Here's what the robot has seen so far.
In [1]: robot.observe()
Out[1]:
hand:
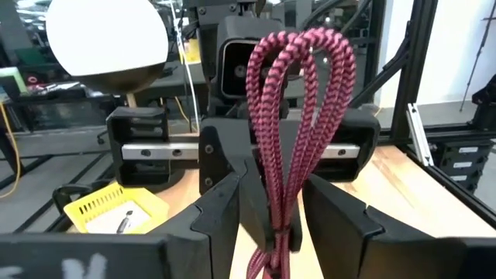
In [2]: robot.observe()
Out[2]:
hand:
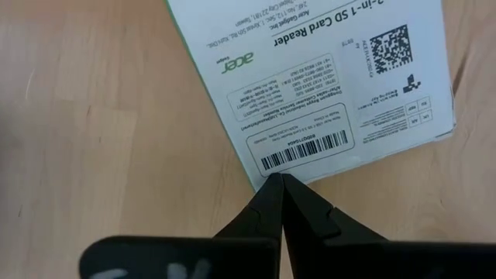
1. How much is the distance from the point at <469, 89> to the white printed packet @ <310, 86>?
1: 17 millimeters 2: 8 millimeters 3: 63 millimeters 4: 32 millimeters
3
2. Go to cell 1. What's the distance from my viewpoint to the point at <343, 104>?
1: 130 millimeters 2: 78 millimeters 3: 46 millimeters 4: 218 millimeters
2
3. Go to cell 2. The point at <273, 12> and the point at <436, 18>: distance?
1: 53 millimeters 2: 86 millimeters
1
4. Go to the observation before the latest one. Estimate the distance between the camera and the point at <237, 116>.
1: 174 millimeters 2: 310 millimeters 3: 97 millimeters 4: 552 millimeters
1
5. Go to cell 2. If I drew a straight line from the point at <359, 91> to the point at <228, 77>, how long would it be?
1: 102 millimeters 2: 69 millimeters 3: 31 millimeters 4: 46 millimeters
4
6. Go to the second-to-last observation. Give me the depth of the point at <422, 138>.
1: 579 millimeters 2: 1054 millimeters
1
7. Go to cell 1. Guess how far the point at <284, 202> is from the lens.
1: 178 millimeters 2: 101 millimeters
2
